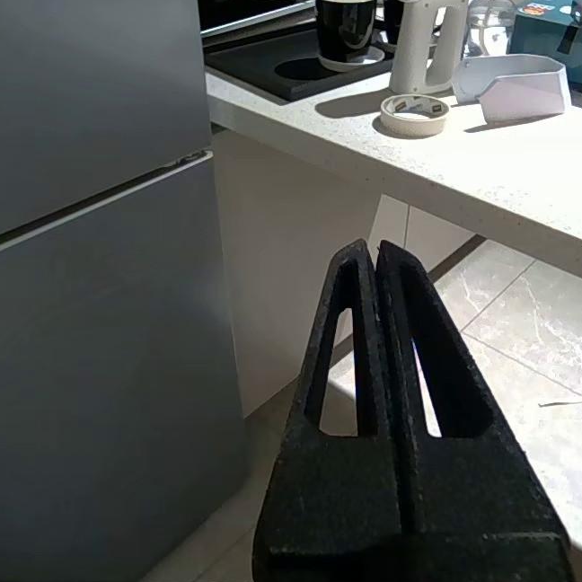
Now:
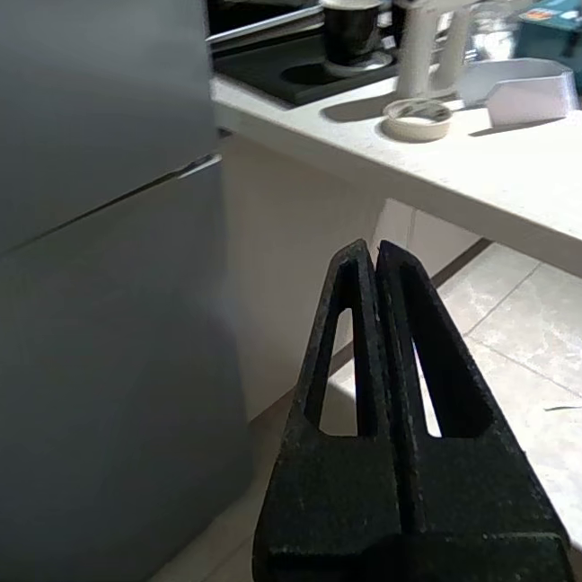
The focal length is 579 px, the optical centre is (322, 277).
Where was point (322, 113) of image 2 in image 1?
[317, 108]
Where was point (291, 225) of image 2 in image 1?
[286, 222]
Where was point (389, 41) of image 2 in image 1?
[383, 36]
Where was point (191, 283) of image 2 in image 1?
[185, 280]
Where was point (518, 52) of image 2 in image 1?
[513, 48]
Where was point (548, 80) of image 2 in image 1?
[544, 76]
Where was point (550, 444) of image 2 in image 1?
[544, 440]
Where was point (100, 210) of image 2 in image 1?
[92, 207]
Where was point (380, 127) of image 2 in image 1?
[375, 123]
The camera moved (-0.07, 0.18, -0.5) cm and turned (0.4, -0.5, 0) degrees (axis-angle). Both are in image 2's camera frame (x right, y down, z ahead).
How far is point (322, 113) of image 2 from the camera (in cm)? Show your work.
In image 1: (317, 108)
Lens distortion: small
Corrected for the turn = (317, 108) rotated by (-0.4, 0.5, 0) degrees = (322, 112)
Parallax in y = 112 − 113 = -1 px, too small to triangulate
Estimated depth ≈ 72.1 cm
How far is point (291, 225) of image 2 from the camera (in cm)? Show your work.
In image 1: (286, 222)
Lens distortion: small
Corrected for the turn = (286, 222) rotated by (-0.4, 0.5, 0) degrees = (291, 226)
Parallax in y = 226 − 225 = 1 px, too small to triangulate
Estimated depth ≈ 100.4 cm
